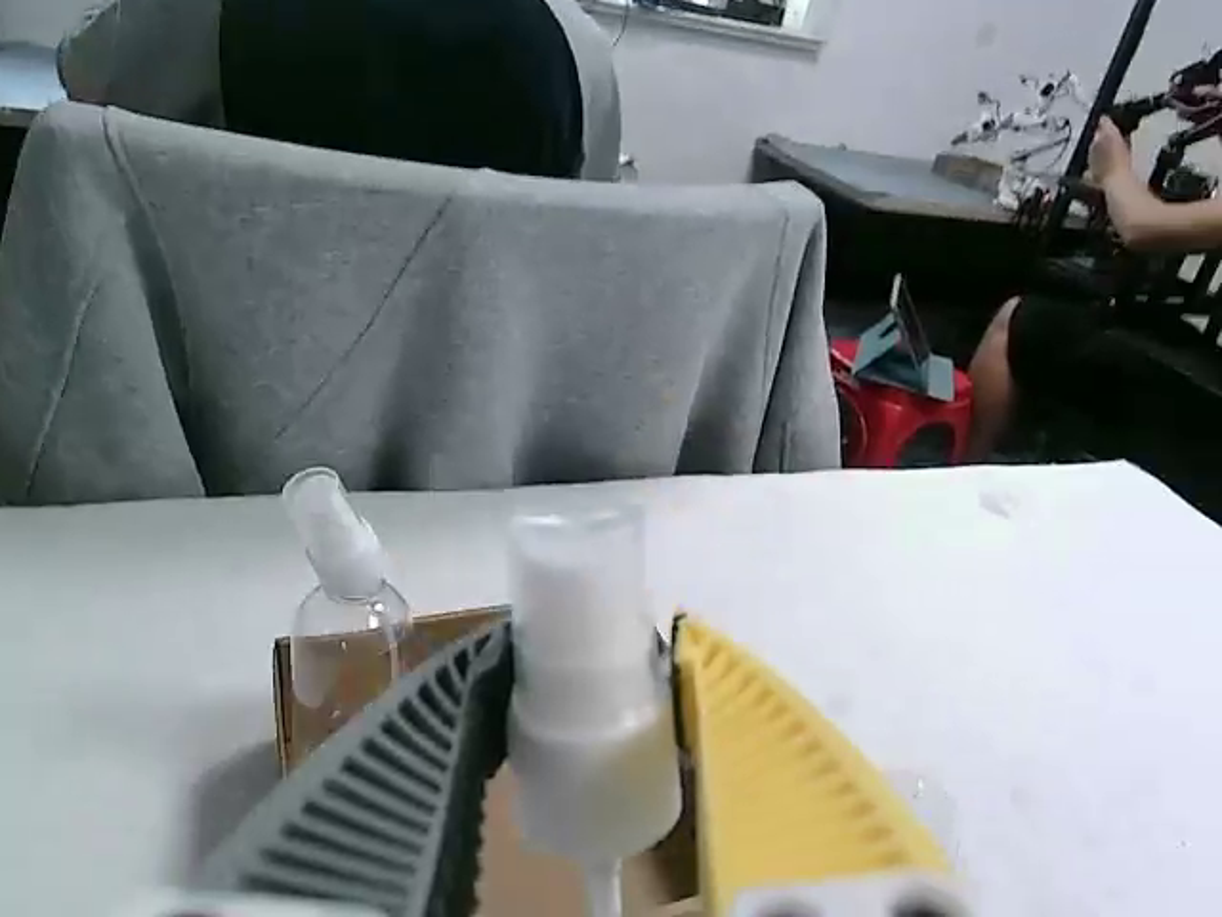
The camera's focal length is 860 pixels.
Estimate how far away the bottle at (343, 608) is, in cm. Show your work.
Real size ≈ 3.9 cm
Edge pixels: (296, 610), (407, 606)
Size in pixels = √((407 - 296)² + (610 - 606)²) = 111 px
Distance = focal length × real size / size in pixels = 860 × 3.9 / 111 = 30.2 cm
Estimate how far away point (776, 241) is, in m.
0.56
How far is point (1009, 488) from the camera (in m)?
0.65
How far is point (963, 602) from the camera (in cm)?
51.5
